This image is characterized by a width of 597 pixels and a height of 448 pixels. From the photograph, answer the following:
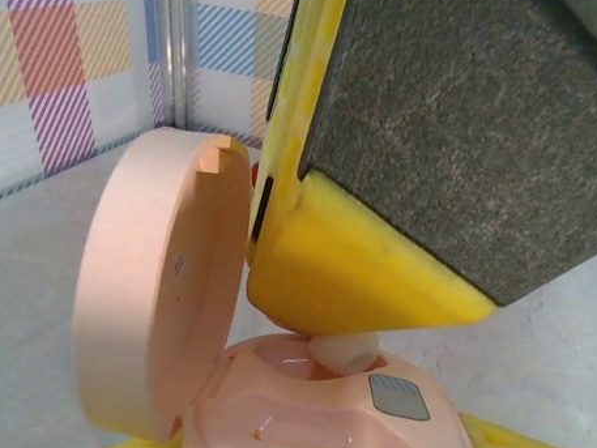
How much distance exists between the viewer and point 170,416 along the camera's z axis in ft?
0.202

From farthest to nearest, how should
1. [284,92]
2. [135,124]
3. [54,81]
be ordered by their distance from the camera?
[135,124] → [54,81] → [284,92]

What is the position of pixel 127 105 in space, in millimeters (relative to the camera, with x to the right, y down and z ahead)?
(-237, -164, 733)

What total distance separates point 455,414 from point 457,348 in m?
0.345

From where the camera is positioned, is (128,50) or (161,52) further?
(161,52)

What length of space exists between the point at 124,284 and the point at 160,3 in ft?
2.532

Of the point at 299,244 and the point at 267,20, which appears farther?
the point at 267,20

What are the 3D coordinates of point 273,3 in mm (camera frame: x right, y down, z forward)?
(-33, -297, 709)

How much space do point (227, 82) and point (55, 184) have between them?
312 millimetres

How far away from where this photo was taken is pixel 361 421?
67 mm

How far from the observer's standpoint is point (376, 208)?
63 millimetres

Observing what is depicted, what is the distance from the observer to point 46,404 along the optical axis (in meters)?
0.318

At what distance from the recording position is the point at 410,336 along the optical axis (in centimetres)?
40.1

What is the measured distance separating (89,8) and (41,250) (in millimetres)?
325

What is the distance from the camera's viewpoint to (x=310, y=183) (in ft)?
0.202

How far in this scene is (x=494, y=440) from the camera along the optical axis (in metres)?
0.071

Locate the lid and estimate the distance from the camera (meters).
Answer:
[156,291], 0.049 meters

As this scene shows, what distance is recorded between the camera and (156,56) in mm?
766
